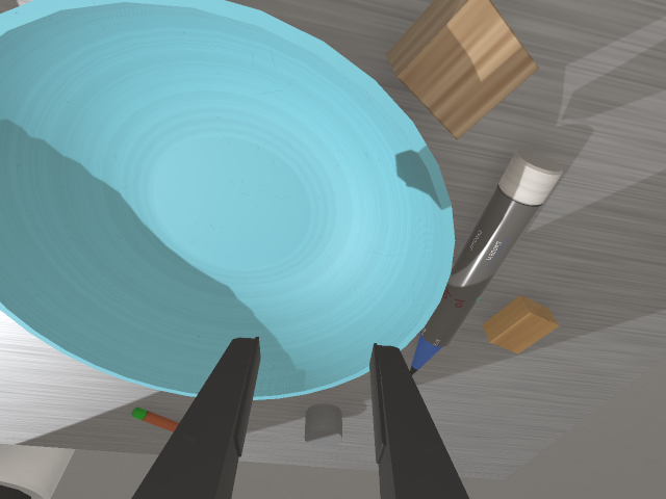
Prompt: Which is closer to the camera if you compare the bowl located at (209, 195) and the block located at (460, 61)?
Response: the block

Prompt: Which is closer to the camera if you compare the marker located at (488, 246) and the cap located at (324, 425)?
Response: the marker

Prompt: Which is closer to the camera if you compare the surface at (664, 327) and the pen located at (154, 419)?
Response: the surface at (664, 327)

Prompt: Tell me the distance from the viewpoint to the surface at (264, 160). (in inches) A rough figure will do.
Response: 6 inches

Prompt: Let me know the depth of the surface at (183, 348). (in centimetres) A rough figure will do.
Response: 19 centimetres

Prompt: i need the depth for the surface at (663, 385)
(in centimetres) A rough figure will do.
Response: 165 centimetres

